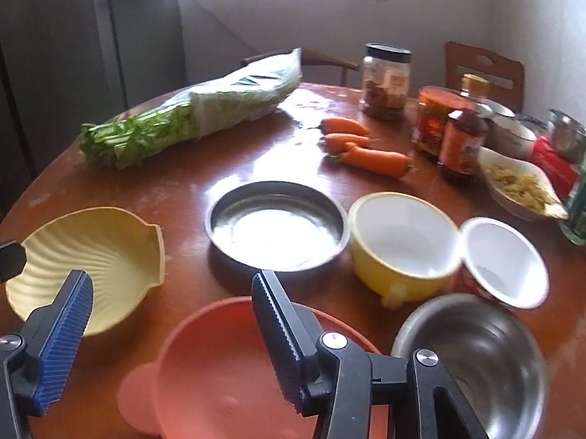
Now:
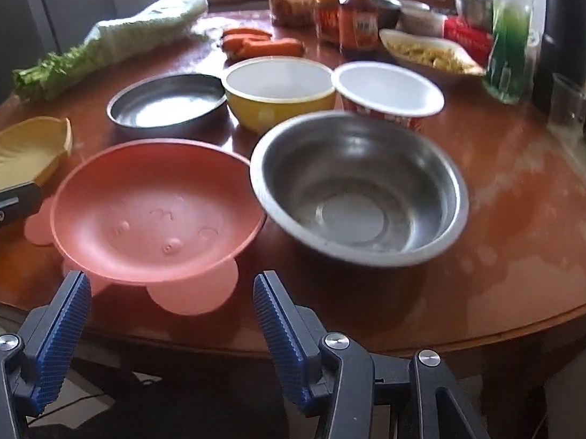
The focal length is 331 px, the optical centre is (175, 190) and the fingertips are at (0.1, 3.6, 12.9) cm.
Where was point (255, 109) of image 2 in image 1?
[388, 279]
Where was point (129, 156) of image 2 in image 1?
[246, 313]
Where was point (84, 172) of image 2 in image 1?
[193, 327]
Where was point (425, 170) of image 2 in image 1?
[524, 380]
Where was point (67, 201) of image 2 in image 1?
[170, 363]
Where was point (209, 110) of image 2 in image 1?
[329, 259]
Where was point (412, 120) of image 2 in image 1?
[524, 311]
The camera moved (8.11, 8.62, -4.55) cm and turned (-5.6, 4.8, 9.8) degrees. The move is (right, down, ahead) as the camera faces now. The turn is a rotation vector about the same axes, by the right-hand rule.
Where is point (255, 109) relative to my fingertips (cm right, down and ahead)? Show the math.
In image 1: (388, 279)
Lens distortion: too large to triangulate
Depth by eye ~ 26.5 cm
Right of the camera ~ 6.7 cm
Down from the camera ~ -6.8 cm
From the fingertips = (right, down, depth) - fingertips = (6.7, -6.8, 26.5) - (0.1, 3.6, 12.9) = (6.6, -10.4, 13.6) cm
Between the fingers? no
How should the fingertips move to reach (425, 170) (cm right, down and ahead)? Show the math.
In image 1: (524, 380)
Lens distortion: too large to triangulate
Depth by eye ~ 18.5 cm
Right of the camera ~ 17.7 cm
Down from the camera ~ -1.4 cm
From the fingertips = (right, down, depth) - fingertips = (17.7, -1.4, 18.5) - (0.1, 3.6, 12.9) = (17.6, -5.0, 5.6) cm
Between the fingers? no
